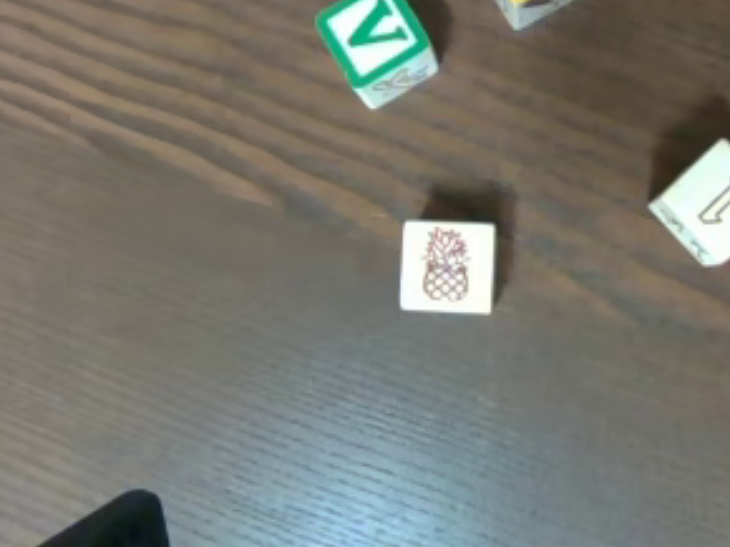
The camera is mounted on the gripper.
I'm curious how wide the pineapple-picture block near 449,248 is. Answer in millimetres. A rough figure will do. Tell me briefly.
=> 31 mm, roughly.
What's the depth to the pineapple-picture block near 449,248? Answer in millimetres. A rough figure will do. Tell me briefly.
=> 270 mm, roughly.
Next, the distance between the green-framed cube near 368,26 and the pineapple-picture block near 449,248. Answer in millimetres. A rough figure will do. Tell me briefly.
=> 80 mm
